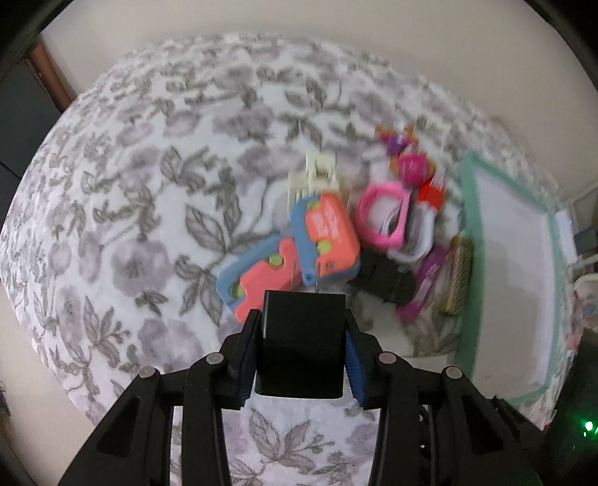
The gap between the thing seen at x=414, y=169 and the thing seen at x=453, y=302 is 0.06 m.
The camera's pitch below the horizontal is 74°.
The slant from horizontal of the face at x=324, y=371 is 5°.
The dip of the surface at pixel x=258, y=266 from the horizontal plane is 5°.
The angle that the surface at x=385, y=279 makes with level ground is 3°.
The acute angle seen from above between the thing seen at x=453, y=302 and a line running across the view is 73°.
